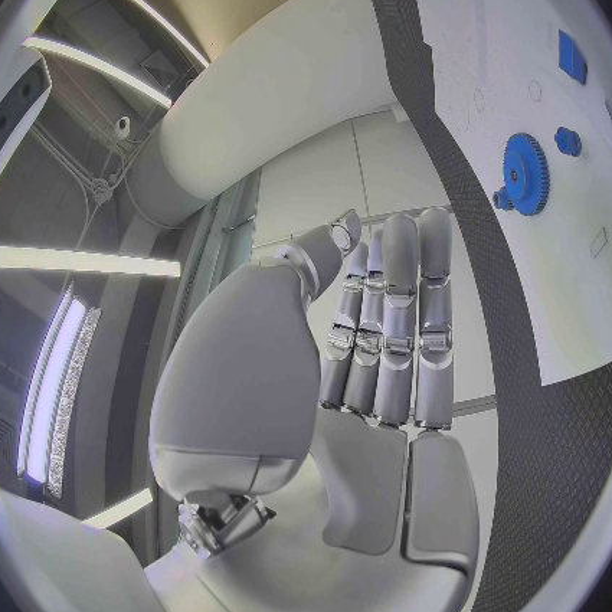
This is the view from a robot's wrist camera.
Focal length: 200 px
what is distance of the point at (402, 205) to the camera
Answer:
100.5cm
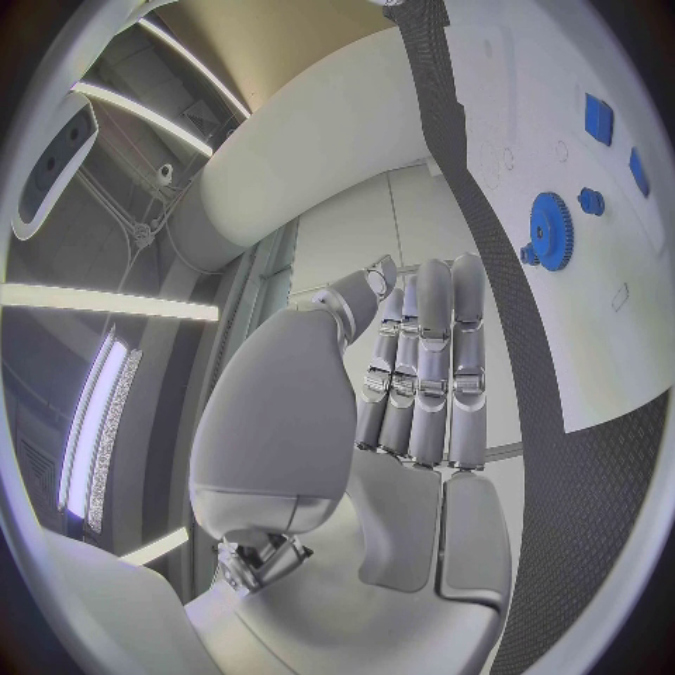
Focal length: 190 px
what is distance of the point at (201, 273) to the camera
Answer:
161.8cm
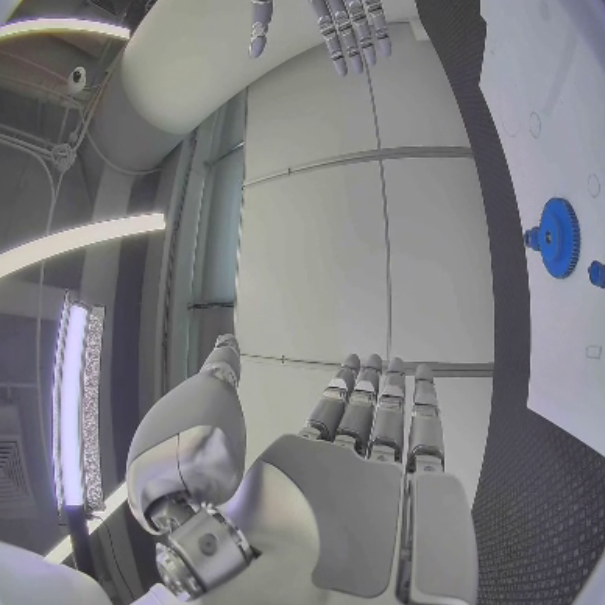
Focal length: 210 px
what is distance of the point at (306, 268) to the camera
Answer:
105.9cm
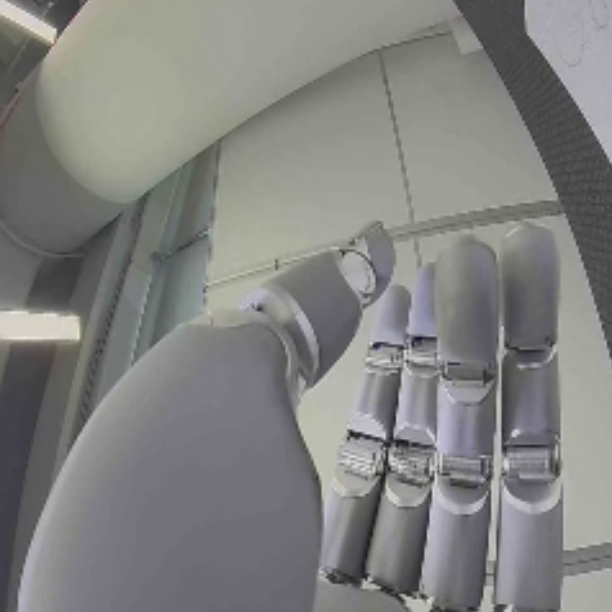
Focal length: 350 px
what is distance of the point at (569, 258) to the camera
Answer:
91.2cm
